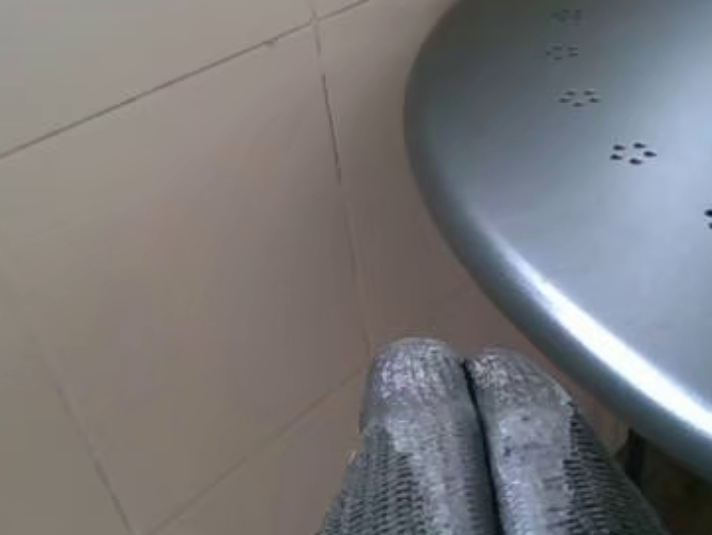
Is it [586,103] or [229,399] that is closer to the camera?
[586,103]

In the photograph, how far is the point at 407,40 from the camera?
48.9 centimetres

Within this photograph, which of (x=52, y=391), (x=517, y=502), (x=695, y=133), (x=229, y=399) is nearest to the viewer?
(x=517, y=502)

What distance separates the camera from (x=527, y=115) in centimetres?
33.4

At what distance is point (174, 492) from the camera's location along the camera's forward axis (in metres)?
0.492

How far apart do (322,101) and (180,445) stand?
21.9cm

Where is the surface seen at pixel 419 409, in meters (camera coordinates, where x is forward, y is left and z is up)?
(0.075, -0.006, -0.013)

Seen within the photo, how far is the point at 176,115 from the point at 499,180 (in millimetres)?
183

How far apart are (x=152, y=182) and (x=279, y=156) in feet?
0.263

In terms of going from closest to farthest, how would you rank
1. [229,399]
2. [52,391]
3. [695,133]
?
[695,133]
[52,391]
[229,399]

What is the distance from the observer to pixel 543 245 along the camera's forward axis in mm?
254

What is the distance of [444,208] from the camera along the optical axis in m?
0.295

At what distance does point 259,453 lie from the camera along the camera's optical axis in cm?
53.4

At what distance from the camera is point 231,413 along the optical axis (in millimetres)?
505

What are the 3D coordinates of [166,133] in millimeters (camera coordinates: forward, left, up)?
(402, 92, 66)

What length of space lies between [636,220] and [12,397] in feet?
0.989

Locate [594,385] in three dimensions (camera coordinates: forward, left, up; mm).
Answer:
(215, -65, -32)

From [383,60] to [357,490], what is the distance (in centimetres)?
43.7

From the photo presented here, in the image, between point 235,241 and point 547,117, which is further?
point 235,241

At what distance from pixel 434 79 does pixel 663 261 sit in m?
0.177

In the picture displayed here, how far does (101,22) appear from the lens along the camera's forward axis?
1.159 ft

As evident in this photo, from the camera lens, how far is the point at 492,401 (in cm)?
7.7

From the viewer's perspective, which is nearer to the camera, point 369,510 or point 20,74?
point 369,510
